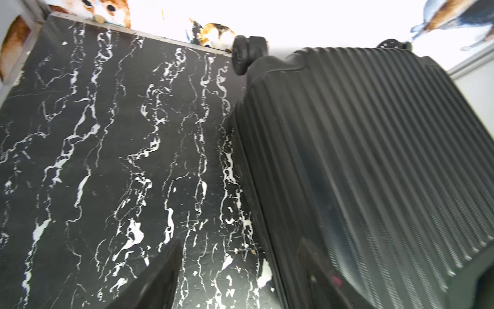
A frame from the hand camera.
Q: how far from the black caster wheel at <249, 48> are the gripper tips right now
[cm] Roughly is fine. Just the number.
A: 22
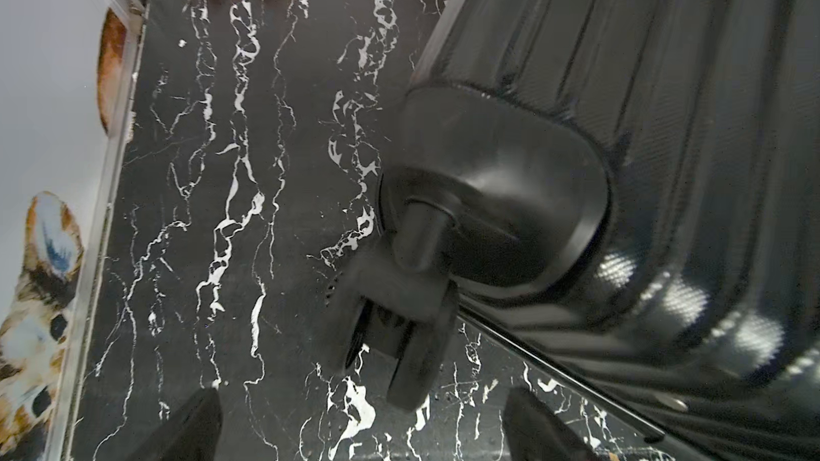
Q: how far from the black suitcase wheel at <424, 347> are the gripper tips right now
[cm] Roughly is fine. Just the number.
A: 3
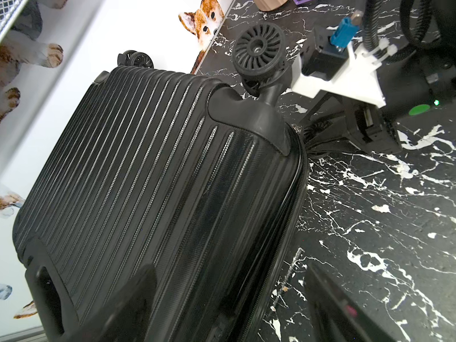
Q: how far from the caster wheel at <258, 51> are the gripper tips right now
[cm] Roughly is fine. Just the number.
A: 16
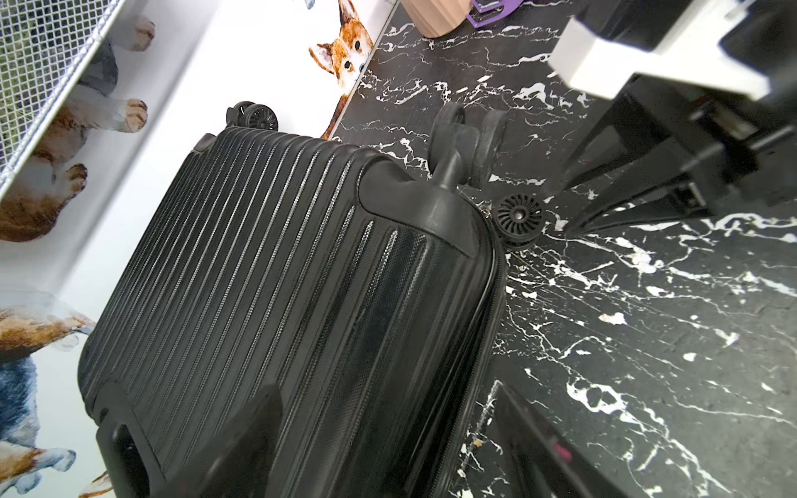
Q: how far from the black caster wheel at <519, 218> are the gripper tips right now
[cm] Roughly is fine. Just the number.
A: 30
